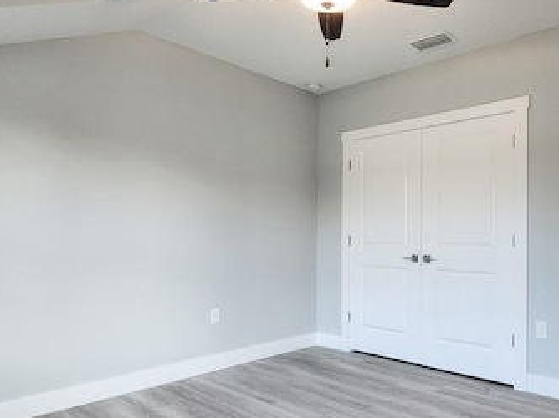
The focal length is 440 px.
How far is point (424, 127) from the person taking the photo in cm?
358

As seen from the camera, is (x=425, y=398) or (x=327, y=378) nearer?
(x=425, y=398)

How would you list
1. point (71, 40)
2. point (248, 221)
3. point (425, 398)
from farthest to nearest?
1. point (248, 221)
2. point (71, 40)
3. point (425, 398)

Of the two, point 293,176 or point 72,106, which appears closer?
point 72,106

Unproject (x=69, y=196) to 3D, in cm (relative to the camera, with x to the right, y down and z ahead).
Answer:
(-129, -7, 324)

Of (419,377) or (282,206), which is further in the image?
(282,206)

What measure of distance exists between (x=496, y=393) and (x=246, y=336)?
2.13 meters

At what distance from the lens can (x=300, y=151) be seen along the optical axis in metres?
4.47

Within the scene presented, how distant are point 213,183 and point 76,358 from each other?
5.15 ft

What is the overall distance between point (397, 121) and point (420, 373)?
2.16m

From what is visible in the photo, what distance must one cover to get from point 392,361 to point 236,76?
2840 millimetres

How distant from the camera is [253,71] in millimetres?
4113

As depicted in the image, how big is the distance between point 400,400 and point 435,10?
8.36 ft

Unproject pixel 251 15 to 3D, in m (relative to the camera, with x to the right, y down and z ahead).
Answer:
(-0.13, -1.24, 3.03)

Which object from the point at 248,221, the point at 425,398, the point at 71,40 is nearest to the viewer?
the point at 425,398

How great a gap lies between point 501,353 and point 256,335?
210 cm

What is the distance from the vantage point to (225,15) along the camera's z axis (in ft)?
10.1

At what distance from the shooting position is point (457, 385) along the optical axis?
3.01m

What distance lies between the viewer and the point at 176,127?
12.2ft

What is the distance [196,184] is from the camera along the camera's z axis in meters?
3.78

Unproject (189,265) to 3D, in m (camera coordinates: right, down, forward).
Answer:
(-0.65, 0.45, 3.71)

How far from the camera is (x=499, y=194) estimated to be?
3.03 m

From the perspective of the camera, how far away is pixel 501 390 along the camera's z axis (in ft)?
9.32
